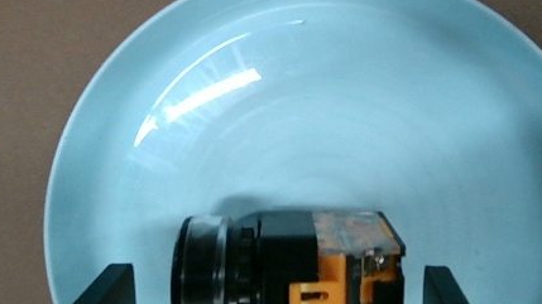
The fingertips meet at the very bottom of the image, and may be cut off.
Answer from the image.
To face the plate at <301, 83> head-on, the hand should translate 0.7cm right and 7.0cm up.
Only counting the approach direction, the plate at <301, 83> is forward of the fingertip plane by 0.6cm.
